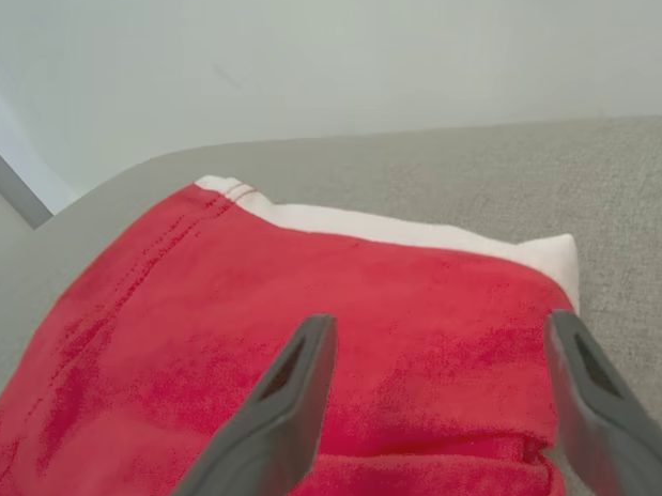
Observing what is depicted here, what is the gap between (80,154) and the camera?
1.016 meters

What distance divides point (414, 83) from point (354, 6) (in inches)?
3.58

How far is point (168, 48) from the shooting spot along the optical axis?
71.4 centimetres

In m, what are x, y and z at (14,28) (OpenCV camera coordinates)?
(-0.445, -0.315, 0.867)

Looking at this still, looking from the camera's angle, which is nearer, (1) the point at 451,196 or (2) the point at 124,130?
(1) the point at 451,196

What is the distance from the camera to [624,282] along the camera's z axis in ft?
0.552

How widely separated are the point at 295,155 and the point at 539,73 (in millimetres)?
242

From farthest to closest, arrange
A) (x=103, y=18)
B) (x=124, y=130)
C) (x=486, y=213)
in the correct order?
(x=124, y=130)
(x=103, y=18)
(x=486, y=213)

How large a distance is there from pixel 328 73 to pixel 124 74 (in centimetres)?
34.2

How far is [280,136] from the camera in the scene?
703mm

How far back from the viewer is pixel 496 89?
48.9cm

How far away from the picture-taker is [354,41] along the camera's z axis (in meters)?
0.549

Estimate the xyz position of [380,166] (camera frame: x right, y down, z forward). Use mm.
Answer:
(30, -49, 318)

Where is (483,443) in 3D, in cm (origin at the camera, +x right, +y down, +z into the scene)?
(4.0, 5.2, 13.2)

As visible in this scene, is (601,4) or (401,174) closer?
(401,174)

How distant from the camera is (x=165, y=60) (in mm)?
732

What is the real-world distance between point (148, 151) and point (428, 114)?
0.498 m

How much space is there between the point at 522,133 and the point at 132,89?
65.3cm

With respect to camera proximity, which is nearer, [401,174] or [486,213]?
[486,213]

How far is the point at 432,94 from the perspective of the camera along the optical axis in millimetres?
536

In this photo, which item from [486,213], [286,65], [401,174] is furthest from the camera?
[286,65]

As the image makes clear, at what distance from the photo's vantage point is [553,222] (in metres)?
0.211

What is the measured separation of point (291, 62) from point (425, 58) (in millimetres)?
169
